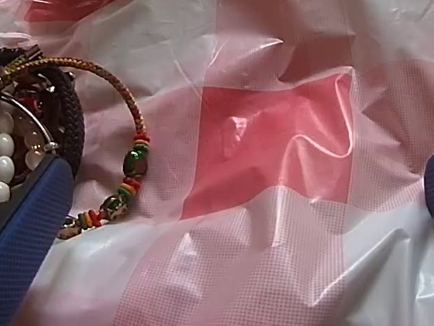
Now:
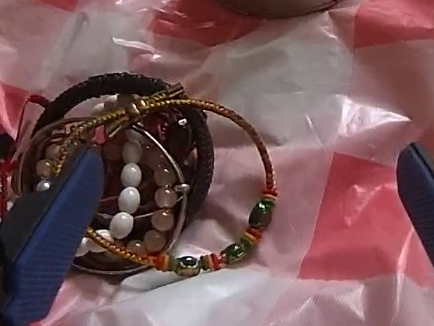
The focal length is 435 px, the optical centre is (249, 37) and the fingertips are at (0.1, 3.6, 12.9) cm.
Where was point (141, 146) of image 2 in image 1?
[12, 117]
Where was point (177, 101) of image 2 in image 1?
[36, 62]
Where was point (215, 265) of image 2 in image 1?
[95, 222]
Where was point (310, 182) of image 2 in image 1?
[183, 123]
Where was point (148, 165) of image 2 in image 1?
[19, 134]
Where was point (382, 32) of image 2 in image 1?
out of view
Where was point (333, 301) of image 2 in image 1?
[213, 231]
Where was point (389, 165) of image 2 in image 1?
[267, 91]
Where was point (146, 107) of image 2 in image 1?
[8, 73]
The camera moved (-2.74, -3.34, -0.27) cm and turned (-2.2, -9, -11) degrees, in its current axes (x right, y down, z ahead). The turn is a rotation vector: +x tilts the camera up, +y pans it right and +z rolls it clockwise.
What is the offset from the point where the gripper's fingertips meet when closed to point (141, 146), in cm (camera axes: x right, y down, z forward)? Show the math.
Match in image 1: (12, 117)
Lens distortion: large, but it has little effect on this depth
With the camera's turn undone = (12, 117) rotated by (2.2, 9, 11) degrees = (86, 58)
Disparity in y = 58 - 146 = -88 px
Pixels from centre = 58 - 37 = 21 px
Depth = (focal length * move down - pixels from centre * move ahead) / disparity = (435 * (-3.34) - 21 * (-0.27)) / (-88) = (-1452.9 - (-5.67)) / (-88) = -1447.23 / (-88) = 16.4 cm
Right of the camera: about -4.2 cm
Down from the camera: about 4.3 cm
Offset = (right, down, depth) - fingertips = (-4.2, 4.3, 16.4) - (0.1, 3.6, 12.9) = (-4.3, 0.7, 3.5) cm
Would closing now pinch that exact spot? no
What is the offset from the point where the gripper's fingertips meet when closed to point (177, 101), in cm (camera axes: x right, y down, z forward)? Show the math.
Match in image 1: (36, 62)
Lens distortion: large, but it has little effect on this depth
With the camera's turn undone = (36, 62) rotated by (2.2, 9, 11) degrees = (116, 12)
Disparity in y = 12 - 101 = -89 px
Pixels from centre = 12 - 37 = -25 px
Depth = (focal length * move down - pixels from centre * move ahead) / disparity = (435 * (-3.34) - (-25) * (-0.27)) / (-89) = (-1452.9 - 6.75) / (-89) = -1459.65 / (-89) = 16.4 cm
Right of the camera = (x - centre x) * depth / focal length = (177 - 249) * 16.4 / 435 = -2.7 cm
Down from the camera = (y - centre y) * depth / focal length = (101 - 37) * 16.4 / 435 = 2.4 cm
Offset = (right, down, depth) - fingertips = (-2.7, 2.4, 16.4) - (0.1, 3.6, 12.9) = (-2.8, -1.2, 3.5) cm
Would closing now pinch that exact spot? no
